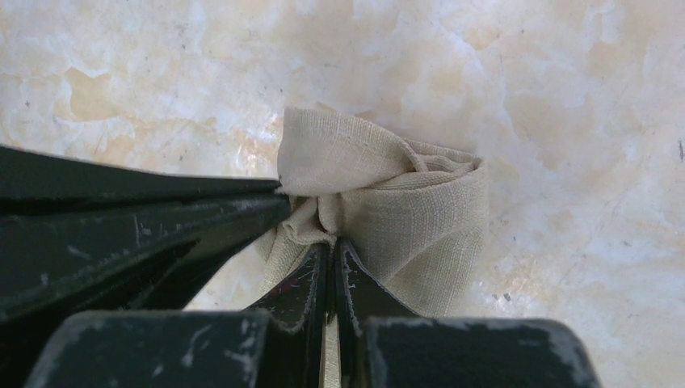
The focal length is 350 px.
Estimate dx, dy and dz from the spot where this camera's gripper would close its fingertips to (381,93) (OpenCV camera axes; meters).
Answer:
(0.021, -0.066, 0.006)

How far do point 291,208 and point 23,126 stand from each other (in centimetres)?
19.3

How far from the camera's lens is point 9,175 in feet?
0.219

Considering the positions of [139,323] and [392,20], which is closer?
[139,323]

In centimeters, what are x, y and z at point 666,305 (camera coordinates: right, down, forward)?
(12.5, 4.2, 13.4)

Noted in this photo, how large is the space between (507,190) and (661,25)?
81mm

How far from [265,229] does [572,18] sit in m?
0.144

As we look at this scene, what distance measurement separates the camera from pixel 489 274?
0.487ft

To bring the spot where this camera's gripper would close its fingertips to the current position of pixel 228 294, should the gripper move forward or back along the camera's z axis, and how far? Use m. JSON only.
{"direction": "forward", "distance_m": 0.030}

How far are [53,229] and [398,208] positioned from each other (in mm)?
100

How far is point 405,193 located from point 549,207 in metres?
0.063

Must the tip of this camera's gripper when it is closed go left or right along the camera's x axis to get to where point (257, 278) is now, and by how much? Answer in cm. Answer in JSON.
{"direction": "left", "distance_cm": 3.9}

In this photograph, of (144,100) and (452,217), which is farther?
(144,100)

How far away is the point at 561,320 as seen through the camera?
0.143 m

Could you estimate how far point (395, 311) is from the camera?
7.6 centimetres

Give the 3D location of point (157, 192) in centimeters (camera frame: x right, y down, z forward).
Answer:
(-4.6, -0.1, 8.7)

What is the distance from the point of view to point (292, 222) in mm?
136

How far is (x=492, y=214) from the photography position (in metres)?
0.147

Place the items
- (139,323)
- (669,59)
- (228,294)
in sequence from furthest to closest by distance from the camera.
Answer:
(228,294)
(669,59)
(139,323)

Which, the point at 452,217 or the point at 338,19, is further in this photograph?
the point at 338,19

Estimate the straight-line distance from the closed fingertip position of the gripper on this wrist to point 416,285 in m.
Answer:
0.041

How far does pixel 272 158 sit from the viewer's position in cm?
16.9

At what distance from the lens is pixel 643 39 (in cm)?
13.1

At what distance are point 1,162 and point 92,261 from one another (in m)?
0.027

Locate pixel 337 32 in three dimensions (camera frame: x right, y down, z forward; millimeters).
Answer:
(-3, -75, 159)

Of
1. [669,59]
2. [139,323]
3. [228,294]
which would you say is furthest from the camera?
[228,294]

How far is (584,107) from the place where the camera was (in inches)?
5.38
